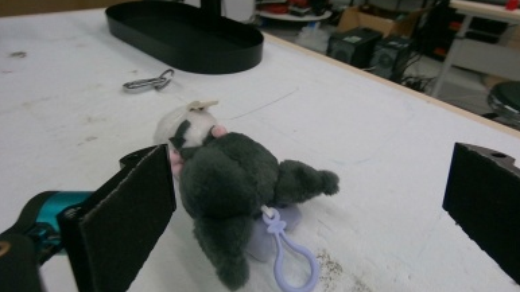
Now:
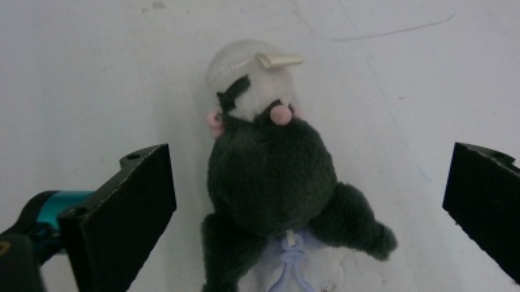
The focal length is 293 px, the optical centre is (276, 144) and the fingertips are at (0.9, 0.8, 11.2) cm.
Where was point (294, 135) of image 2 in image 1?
[233, 136]
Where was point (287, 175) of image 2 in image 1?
[241, 153]
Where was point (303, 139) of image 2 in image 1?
[241, 136]
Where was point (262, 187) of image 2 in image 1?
[228, 167]
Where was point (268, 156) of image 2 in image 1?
[223, 150]
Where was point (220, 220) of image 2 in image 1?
[207, 216]
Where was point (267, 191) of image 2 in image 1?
[233, 167]
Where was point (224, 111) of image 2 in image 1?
[178, 147]
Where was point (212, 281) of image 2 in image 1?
[222, 263]
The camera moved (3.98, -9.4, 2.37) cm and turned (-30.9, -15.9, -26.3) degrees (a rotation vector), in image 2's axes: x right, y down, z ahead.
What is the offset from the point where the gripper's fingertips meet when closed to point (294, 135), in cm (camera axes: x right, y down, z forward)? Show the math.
In image 1: (233, 136)
Lens distortion: small
With the camera's turn undone = (233, 136) rotated by (30.9, 15.9, 26.3) degrees = (365, -40)
Parallax in y = -40 - 135 = -175 px
Pixels from centre = -40 - 144 = -184 px
Depth = (focal length * move down - pixels from centre * move ahead) / parallax = (293 * (-9.4) - (-184) * 2.37) / (-175) = (-2754.2 - (-436.08)) / (-175) = -2318.12 / (-175) = 13.2 cm
Right of the camera = (x - centre x) * depth / focal length = (294 - 276) * 13.2 / 293 = 0.8 cm
Down from the camera = (y - centre y) * depth / focal length = (135 - 144) * 13.2 / 293 = -0.4 cm
From the fingertips = (right, down, depth) - fingertips = (0.8, -0.4, 13.2) - (0.9, 0.8, 11.2) = (-0.1, -1.2, 2.0) cm
Would closing now pinch that exact spot? no
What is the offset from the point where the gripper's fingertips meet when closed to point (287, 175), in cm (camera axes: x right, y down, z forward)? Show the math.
In image 1: (241, 153)
Lens distortion: small
With the camera's turn undone = (241, 153) rotated by (30.9, 15.9, 26.3) degrees = (363, -14)
Parallax in y = -14 - 175 = -189 px
Pixels from centre = -14 - 144 = -158 px
Depth = (focal length * move down - pixels from centre * move ahead) / parallax = (293 * (-9.4) - (-158) * 2.37) / (-189) = (-2754.2 - (-374.46)) / (-189) = -2379.74 / (-189) = 12.6 cm
Right of the camera = (x - centre x) * depth / focal length = (287 - 276) * 12.6 / 293 = 0.5 cm
Down from the camera = (y - centre y) * depth / focal length = (175 - 144) * 12.6 / 293 = 1.3 cm
From the fingertips = (right, down, depth) - fingertips = (0.5, 1.3, 12.6) - (0.9, 0.8, 11.2) = (-0.4, 0.5, 1.4) cm
Would closing now pinch that exact spot? maybe
